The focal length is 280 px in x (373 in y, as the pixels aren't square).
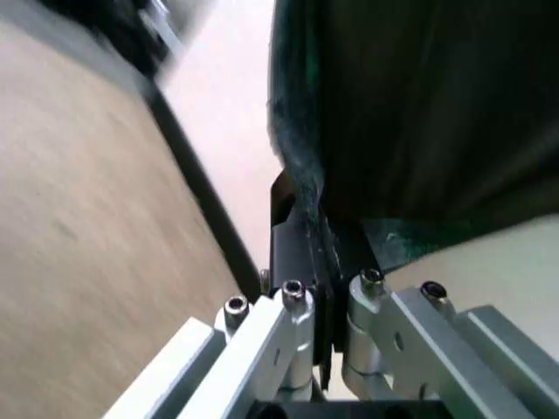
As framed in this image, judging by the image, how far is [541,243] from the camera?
15.39 inches

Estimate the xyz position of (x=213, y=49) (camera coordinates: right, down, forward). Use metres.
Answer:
(-0.152, -0.296, 0.685)

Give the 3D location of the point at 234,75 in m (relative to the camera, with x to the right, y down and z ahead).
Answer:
(-0.096, -0.235, 0.650)

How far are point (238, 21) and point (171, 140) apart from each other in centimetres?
27.2

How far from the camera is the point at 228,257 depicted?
609mm

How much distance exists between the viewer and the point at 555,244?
15.12 inches

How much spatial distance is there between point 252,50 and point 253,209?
0.272 m

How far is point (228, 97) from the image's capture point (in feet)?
2.140

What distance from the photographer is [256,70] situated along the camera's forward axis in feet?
2.051

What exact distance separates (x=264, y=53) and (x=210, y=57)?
0.150 metres

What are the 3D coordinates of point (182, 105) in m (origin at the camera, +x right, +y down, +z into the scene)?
(-0.237, -0.202, 0.712)

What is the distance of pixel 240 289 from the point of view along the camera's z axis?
58.9 cm

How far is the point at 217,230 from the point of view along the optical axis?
629mm

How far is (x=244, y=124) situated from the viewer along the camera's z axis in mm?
625

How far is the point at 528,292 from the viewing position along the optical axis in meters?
0.391
